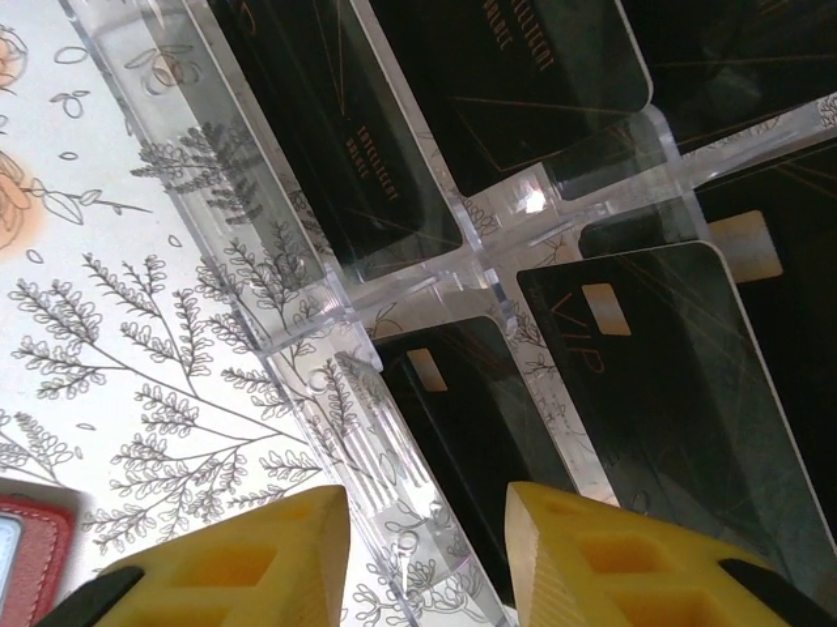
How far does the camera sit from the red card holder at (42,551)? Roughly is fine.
145 mm.
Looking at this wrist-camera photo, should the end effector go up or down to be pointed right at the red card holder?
Down.
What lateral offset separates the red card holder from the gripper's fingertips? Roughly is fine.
Left: 110 mm.
